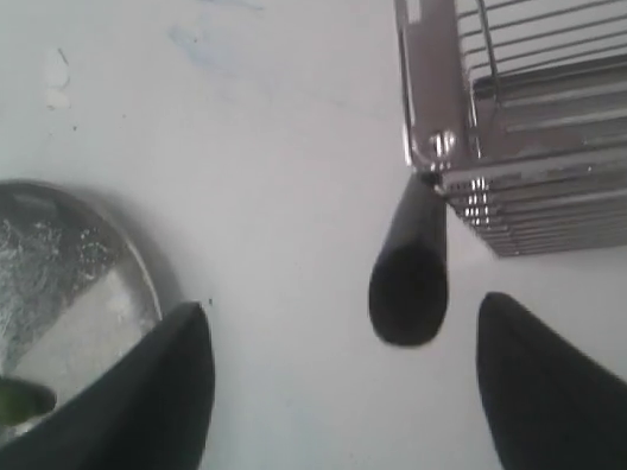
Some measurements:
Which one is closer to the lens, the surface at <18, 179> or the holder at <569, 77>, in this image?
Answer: The holder at <569, 77>.
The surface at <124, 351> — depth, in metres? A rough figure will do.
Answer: 0.38 metres.
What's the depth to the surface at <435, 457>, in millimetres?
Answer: 314 millimetres.
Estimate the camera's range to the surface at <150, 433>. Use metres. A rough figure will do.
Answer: 0.09 metres.
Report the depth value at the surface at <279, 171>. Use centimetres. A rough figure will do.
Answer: 37 centimetres.
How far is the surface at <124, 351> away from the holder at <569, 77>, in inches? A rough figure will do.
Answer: 12 inches.
